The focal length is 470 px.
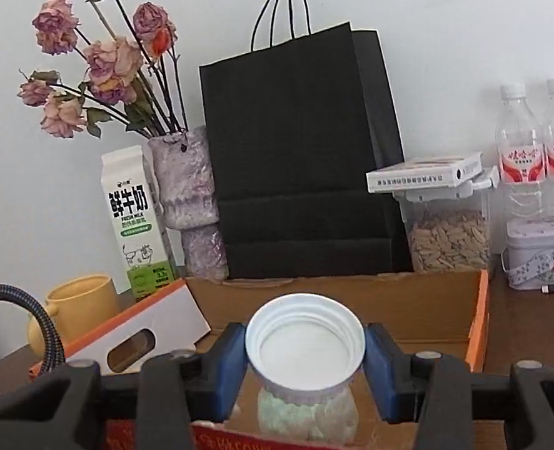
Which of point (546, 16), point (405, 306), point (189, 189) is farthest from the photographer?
point (189, 189)

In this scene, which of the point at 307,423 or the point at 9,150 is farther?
the point at 9,150

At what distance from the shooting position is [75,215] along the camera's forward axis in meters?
1.055

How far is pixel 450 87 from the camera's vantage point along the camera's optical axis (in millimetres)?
570

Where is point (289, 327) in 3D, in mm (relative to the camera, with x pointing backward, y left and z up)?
(-129, -3, -29)

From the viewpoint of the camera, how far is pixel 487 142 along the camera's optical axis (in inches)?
22.24

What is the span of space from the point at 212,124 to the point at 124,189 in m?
0.172

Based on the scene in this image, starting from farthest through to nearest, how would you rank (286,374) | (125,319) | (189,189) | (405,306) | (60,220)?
1. (60,220)
2. (189,189)
3. (125,319)
4. (405,306)
5. (286,374)

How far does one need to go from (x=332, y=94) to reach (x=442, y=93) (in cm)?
15.9

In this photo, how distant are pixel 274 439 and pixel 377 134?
1.334 feet

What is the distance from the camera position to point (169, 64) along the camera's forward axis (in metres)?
0.773

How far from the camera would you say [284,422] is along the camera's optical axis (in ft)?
0.878

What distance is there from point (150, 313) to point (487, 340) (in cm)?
33.2

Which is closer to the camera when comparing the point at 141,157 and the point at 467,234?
the point at 467,234

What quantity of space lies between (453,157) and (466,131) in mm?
62

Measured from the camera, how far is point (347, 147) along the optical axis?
54.7 centimetres

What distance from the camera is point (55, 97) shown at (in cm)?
65.0

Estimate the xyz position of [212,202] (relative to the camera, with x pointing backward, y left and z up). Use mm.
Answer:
(-691, 97, 34)

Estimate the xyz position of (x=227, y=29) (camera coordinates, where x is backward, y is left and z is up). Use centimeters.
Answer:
(-71.6, 8.5, 32.0)

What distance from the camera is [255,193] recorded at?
0.641 metres

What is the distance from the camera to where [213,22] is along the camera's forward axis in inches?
28.55

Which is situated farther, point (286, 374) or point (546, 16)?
point (546, 16)

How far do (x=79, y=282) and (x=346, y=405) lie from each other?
17.90 inches
